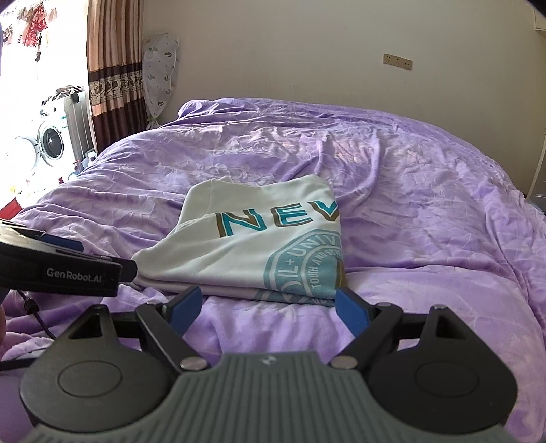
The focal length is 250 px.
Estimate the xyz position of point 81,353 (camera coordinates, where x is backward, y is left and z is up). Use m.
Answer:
(-0.050, 0.052, -0.034)

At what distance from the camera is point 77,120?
1585 millimetres

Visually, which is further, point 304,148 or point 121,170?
point 304,148

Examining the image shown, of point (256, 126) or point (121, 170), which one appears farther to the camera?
point (256, 126)

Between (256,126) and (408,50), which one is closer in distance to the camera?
(256,126)

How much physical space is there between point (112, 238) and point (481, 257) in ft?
1.888

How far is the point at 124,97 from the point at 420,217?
1989 mm

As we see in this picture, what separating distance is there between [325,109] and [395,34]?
1218mm

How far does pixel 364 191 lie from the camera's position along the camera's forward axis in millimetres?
528

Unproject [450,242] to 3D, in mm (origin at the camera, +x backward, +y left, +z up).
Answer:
(-379, -327, -25)

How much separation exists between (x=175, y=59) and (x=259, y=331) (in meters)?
2.317

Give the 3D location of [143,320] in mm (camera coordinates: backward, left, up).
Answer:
(-75, 43, -31)

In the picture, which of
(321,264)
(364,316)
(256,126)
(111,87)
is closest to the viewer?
(364,316)

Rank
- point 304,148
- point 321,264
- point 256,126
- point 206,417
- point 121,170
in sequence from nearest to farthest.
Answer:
1. point 206,417
2. point 321,264
3. point 121,170
4. point 304,148
5. point 256,126

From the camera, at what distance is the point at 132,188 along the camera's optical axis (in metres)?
0.496

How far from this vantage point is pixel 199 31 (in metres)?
1.635

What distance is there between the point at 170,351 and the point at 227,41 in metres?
2.300

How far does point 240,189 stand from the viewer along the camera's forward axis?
0.477 metres

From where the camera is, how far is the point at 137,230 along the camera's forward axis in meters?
0.371

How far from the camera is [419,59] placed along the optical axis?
1.491 m

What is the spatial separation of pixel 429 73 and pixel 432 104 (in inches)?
11.20

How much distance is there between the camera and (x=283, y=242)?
1.057ft

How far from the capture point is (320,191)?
18.26 inches
